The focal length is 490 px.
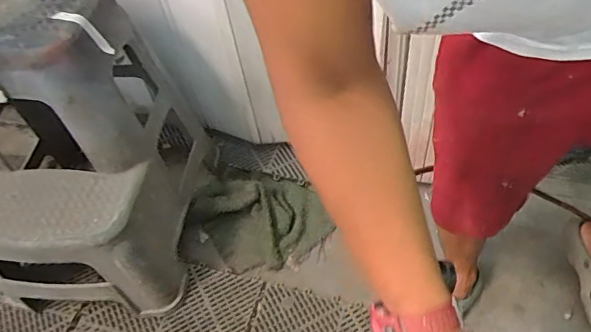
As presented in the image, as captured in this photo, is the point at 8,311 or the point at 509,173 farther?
the point at 8,311

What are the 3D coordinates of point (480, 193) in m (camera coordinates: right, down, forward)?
(0.276, 0.041, 0.704)

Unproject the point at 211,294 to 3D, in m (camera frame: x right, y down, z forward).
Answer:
(-0.200, 0.313, 1.204)

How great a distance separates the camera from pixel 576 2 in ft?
0.997

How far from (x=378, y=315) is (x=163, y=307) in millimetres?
860

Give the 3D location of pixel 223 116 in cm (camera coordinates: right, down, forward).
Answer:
(-19.8, -13.9, 141.9)

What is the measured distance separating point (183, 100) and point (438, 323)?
102.9 centimetres

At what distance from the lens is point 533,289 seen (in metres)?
1.144

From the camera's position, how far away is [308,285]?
1195 mm

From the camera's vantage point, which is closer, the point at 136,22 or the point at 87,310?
the point at 136,22

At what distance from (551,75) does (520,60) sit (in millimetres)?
37

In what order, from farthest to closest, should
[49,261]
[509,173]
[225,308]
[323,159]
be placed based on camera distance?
[225,308], [49,261], [509,173], [323,159]

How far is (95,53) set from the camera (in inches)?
37.21

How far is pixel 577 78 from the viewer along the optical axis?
0.514 m

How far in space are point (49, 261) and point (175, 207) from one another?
283mm

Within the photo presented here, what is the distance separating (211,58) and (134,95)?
269 millimetres

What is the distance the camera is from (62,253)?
3.274 feet

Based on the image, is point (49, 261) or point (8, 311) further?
point (8, 311)

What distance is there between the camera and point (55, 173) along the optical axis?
1.104 metres

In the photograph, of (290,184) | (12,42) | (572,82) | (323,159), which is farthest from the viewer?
(290,184)

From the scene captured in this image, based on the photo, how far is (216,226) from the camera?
136.3cm

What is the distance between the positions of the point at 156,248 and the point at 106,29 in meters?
0.458

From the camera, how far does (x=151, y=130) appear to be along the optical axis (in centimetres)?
109.7
